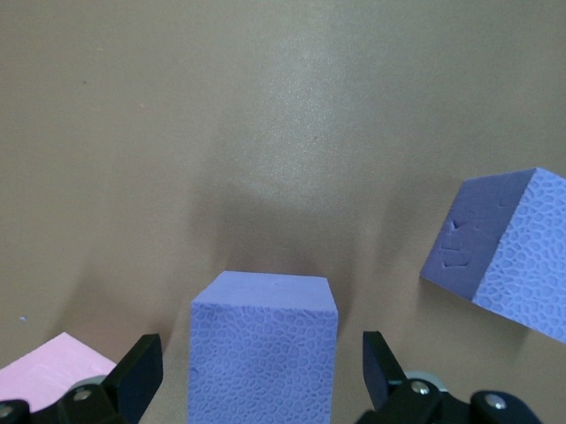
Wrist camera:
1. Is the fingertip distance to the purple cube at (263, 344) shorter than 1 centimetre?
no
